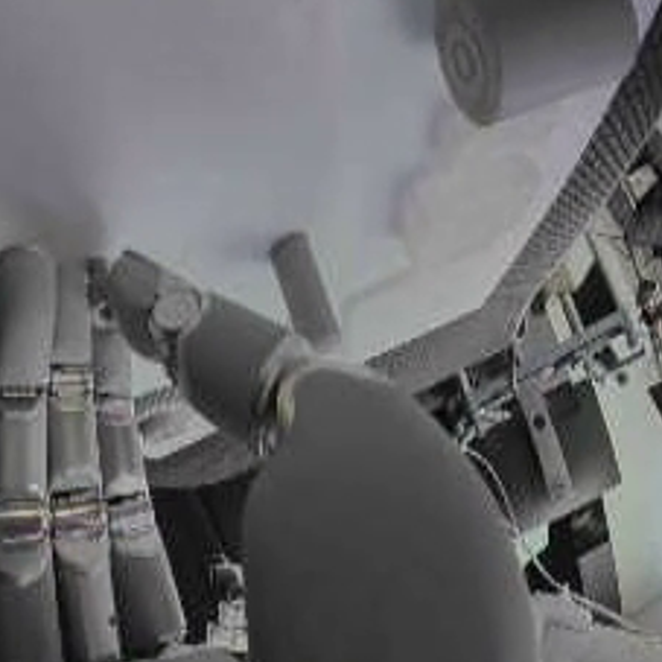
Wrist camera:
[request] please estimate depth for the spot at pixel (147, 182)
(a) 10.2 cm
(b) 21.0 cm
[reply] (a) 10.2 cm
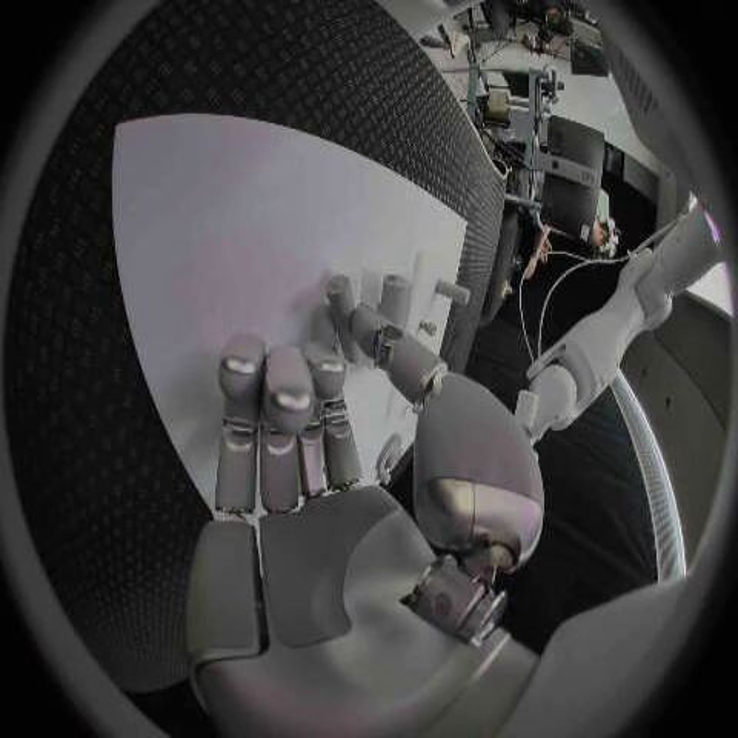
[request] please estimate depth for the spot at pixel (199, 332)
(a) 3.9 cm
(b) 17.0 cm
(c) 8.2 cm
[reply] (c) 8.2 cm
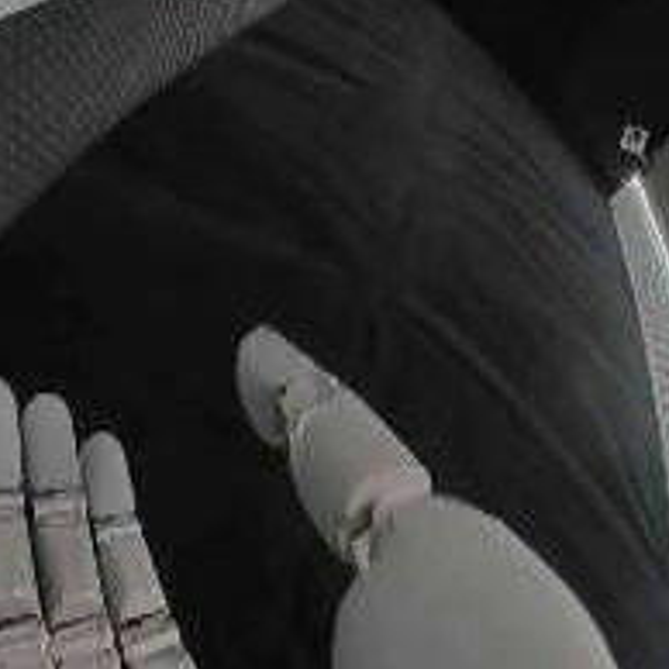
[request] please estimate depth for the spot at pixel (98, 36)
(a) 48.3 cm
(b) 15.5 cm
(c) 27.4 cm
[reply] (c) 27.4 cm
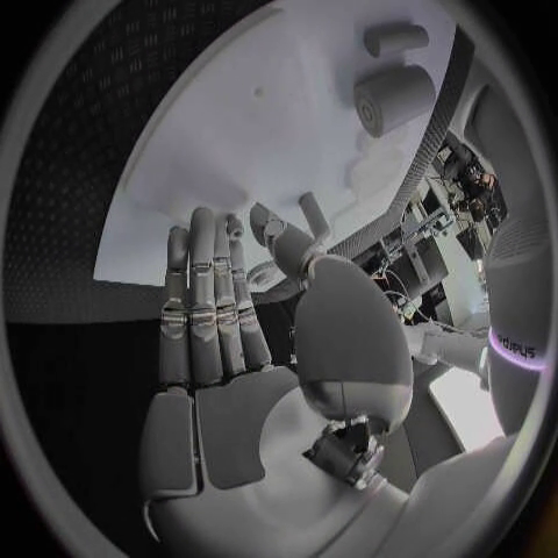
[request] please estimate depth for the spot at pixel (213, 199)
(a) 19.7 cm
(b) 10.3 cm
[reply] (b) 10.3 cm
